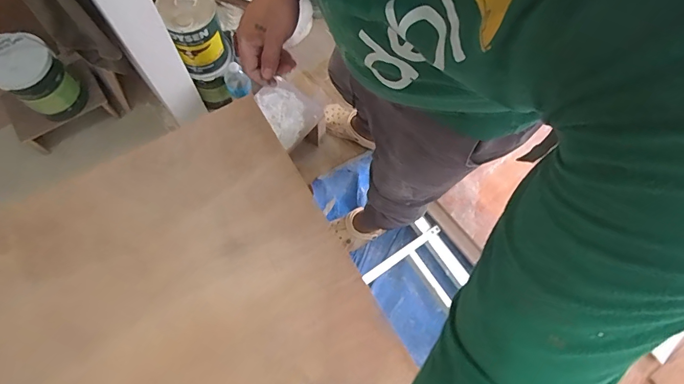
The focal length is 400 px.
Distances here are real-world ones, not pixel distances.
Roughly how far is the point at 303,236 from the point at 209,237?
0.149 meters

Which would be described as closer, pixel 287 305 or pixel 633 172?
pixel 633 172

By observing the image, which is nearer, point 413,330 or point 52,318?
point 52,318

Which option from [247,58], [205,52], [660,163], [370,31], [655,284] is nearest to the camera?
[660,163]

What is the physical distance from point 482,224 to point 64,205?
117.4 centimetres

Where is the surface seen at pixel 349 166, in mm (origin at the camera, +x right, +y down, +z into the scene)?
(25, -91, 1449)

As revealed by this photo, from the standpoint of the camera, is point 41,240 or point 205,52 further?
point 205,52

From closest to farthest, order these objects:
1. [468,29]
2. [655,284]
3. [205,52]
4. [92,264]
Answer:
[655,284], [468,29], [92,264], [205,52]

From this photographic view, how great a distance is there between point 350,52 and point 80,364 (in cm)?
57.0

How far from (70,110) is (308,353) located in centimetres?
125.7

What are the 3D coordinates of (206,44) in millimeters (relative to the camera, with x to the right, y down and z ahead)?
(-398, -432, 1161)

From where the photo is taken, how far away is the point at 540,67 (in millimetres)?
180

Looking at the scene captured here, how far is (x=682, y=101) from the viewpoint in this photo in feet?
0.425

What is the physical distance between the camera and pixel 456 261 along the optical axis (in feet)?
4.359

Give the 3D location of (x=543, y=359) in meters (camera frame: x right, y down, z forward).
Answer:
(0.112, 0.094, 0.231)

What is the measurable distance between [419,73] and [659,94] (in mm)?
255

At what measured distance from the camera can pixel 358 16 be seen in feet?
1.175

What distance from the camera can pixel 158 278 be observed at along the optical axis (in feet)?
1.994

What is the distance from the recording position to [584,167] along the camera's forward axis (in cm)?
16.5

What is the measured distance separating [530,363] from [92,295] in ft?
1.997

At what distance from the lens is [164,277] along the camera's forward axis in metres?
0.608

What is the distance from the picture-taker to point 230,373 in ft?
1.869

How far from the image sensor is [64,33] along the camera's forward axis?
0.982 metres
